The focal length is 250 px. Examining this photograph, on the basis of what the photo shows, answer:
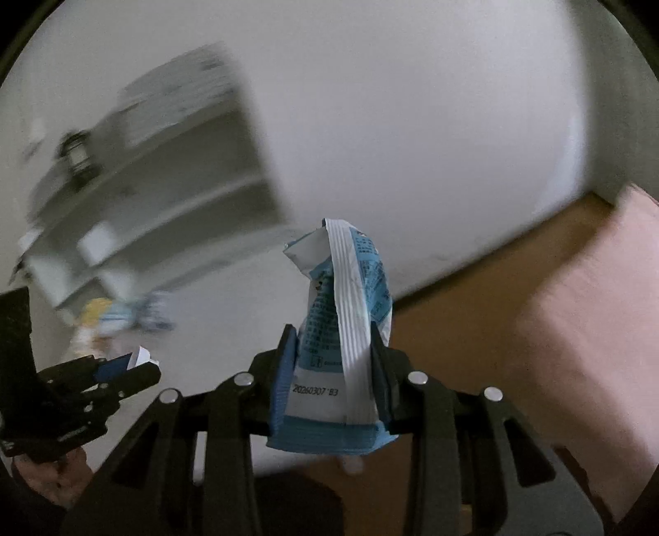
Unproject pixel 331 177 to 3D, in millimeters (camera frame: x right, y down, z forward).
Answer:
(2, -261, 674)

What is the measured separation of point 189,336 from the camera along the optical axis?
0.34 m

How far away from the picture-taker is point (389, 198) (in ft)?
2.54

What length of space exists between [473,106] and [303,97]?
619mm

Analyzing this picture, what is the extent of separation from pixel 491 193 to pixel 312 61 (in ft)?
2.98

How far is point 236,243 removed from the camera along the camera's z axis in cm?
52.4

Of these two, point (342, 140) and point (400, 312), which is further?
point (400, 312)

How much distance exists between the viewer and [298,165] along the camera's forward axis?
62.3 cm

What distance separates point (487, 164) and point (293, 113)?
0.79 m

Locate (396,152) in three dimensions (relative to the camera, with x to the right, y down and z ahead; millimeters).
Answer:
(197, -356, 690)

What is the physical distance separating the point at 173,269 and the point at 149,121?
0.34 metres

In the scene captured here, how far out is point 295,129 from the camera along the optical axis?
1.839 feet

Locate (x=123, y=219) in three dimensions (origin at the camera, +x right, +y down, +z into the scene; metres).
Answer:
(-0.552, -0.138, 0.501)

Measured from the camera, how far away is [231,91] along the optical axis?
397 mm

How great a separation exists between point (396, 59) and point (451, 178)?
1.545ft

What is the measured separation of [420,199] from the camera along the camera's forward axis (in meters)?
0.82

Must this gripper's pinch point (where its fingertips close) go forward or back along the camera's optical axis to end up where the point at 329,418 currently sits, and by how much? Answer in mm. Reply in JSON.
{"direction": "back", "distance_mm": 35}

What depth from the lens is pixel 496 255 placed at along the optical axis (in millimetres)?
1173

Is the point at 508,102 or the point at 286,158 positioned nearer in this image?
the point at 286,158

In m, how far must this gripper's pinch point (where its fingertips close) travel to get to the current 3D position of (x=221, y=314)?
0.28

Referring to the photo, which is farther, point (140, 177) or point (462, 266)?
point (462, 266)

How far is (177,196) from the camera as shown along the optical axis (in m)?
0.54

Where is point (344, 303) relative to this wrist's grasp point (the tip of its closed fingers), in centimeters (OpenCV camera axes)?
(0.5, -2.1, -1.3)

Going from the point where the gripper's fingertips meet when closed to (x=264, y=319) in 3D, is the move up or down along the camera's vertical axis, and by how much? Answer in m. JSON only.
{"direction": "down", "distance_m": 0.028}

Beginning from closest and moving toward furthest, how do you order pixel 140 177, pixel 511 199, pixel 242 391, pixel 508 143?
1. pixel 242 391
2. pixel 140 177
3. pixel 508 143
4. pixel 511 199

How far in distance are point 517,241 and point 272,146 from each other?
4.647ft

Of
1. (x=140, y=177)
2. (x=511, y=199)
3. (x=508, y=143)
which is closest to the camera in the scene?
(x=140, y=177)
